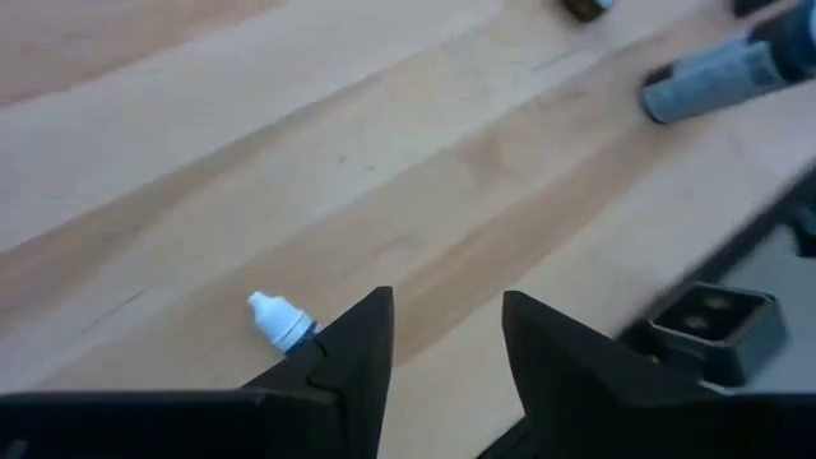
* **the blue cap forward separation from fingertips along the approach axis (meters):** 0.05
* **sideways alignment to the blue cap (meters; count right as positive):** -0.06
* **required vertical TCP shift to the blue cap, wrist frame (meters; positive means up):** -0.03
